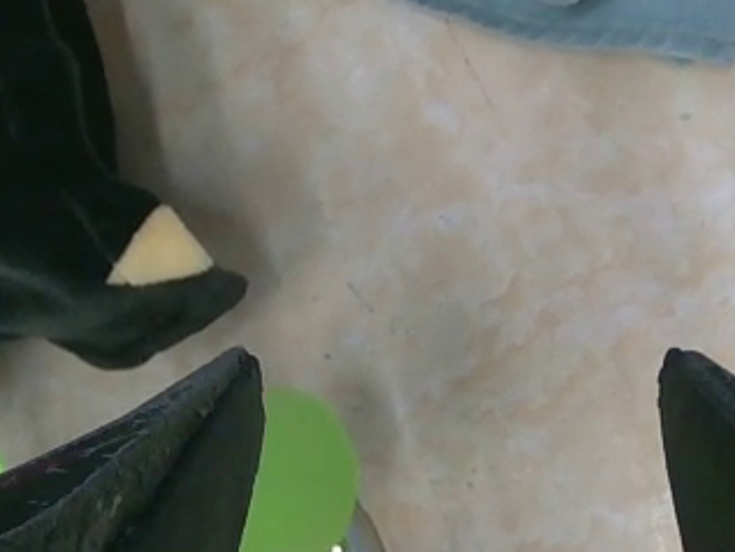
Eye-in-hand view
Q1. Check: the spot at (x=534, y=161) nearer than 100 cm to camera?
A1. Yes.

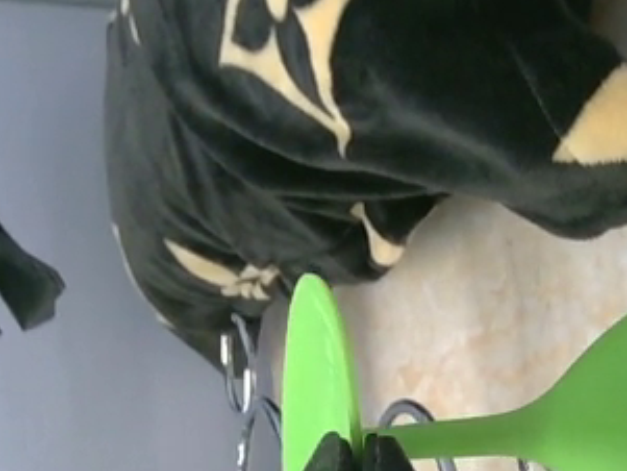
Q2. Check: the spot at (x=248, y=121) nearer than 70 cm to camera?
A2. Yes.

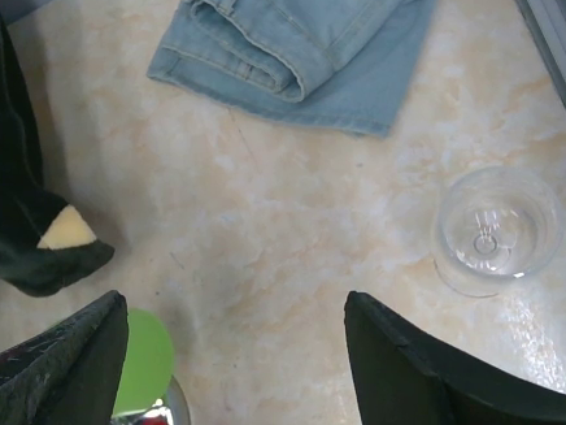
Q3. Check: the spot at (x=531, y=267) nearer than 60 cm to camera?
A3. Yes.

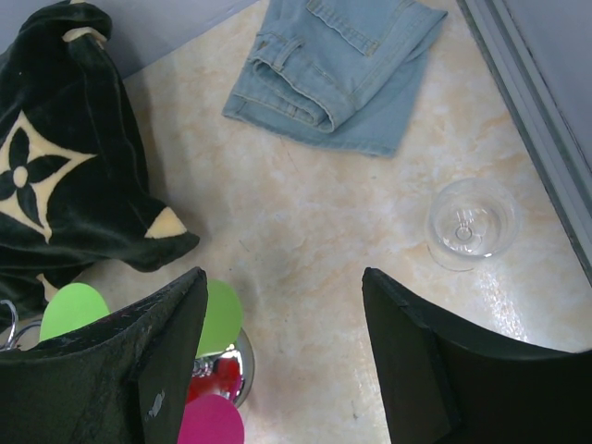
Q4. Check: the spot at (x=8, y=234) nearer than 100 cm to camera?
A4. Yes.

